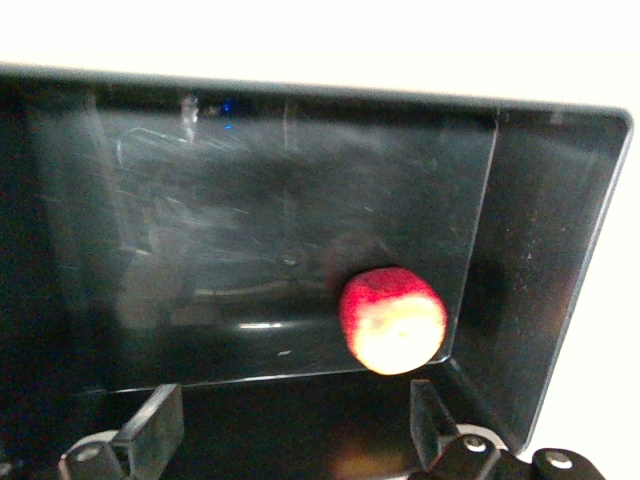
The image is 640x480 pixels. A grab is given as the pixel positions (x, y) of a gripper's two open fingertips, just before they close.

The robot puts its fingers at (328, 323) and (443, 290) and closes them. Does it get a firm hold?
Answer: Yes

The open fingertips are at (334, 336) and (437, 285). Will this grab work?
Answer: Yes

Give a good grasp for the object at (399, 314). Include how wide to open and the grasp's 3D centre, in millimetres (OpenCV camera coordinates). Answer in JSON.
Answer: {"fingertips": [[338, 348], [439, 281]], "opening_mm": 90, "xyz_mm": [48, 52, 287]}

